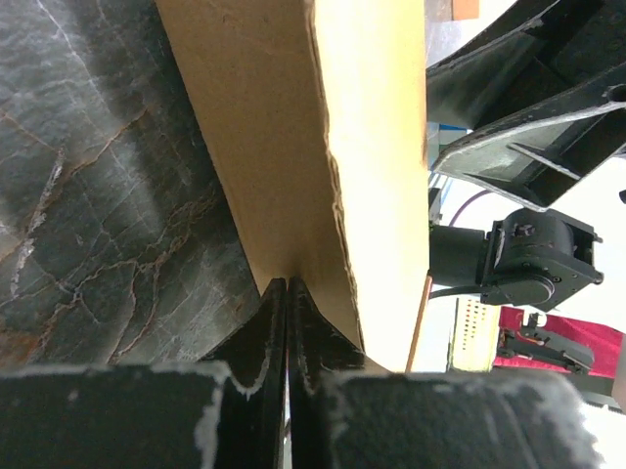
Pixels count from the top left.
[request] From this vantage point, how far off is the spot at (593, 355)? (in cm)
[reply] 128.4 cm
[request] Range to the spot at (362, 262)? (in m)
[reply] 0.133 m
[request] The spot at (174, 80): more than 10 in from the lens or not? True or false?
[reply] false
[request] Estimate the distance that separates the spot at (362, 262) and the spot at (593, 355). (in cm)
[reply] 145.2 cm
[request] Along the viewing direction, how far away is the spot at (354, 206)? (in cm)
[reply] 12.0 cm
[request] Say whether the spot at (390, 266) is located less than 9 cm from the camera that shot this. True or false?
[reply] false
